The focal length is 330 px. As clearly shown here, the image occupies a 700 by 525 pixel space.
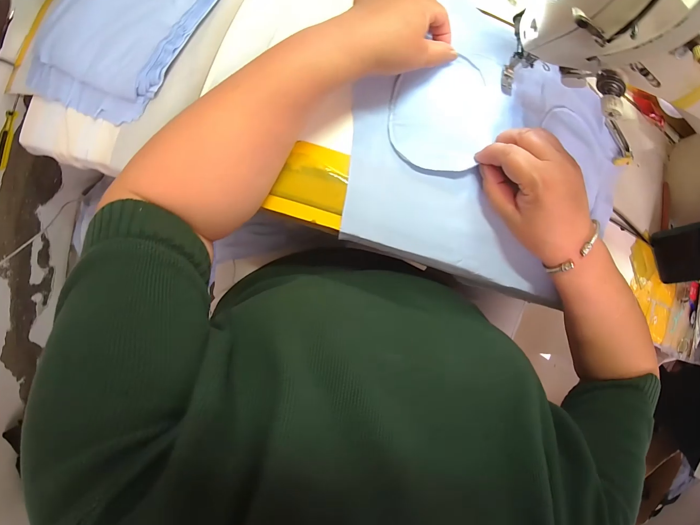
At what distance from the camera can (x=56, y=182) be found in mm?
450

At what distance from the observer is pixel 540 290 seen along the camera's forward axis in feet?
0.931

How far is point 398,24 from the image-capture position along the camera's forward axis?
18.4 cm

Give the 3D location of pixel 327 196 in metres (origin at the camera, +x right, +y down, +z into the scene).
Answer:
(-0.018, -0.055, 0.269)

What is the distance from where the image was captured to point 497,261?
28.0cm

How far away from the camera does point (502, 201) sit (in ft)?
0.811

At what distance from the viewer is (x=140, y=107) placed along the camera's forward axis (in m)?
0.246

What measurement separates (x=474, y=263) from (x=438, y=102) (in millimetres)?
149

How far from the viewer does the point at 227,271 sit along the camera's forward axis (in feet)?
1.417

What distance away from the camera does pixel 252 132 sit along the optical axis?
0.195m

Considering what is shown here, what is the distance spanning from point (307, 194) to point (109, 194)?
0.524ft

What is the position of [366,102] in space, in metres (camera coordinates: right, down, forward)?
(0.017, -0.140, 0.263)

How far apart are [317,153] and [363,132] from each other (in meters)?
0.044

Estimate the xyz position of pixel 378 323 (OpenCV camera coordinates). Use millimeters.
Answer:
(20, 43, 227)

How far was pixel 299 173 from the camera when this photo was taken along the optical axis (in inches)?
10.52
